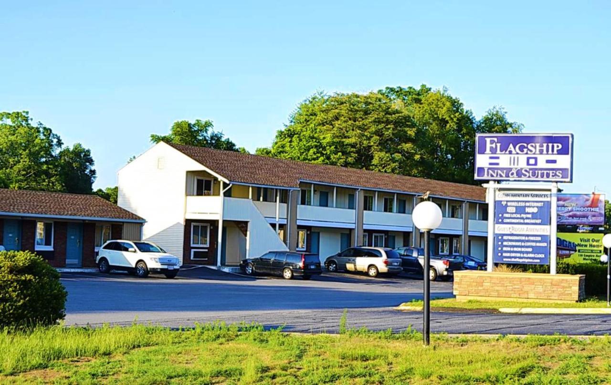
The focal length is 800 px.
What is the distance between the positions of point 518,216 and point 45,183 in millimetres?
49702

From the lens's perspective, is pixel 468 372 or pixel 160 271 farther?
pixel 160 271

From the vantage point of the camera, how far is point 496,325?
1616cm

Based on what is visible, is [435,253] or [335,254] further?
[435,253]

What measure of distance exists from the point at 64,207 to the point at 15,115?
31052 millimetres

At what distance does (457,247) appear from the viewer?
62.5m

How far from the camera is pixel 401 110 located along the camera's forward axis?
253 feet

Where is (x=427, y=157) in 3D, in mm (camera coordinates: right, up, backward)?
(11918, 3452, -78000)

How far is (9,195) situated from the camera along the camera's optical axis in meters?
37.4

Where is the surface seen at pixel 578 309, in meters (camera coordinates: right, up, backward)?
(7.26, -3.11, -21.23)

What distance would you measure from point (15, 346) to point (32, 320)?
185 cm

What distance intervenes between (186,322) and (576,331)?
7685 millimetres

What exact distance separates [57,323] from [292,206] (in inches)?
1326

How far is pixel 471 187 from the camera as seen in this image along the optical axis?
6762 centimetres

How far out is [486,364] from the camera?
10.1 meters

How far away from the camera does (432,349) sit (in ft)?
37.2

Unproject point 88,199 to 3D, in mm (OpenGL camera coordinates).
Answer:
(-11347, -374, -41656)

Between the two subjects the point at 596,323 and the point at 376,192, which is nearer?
the point at 596,323

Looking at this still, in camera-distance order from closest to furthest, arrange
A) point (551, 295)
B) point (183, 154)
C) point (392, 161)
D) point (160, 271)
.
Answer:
1. point (551, 295)
2. point (160, 271)
3. point (183, 154)
4. point (392, 161)

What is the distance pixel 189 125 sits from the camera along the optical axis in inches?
2657

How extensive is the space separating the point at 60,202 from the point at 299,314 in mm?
23424

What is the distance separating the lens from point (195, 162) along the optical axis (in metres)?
43.2

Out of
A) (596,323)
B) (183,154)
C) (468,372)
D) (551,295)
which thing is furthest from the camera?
(183,154)
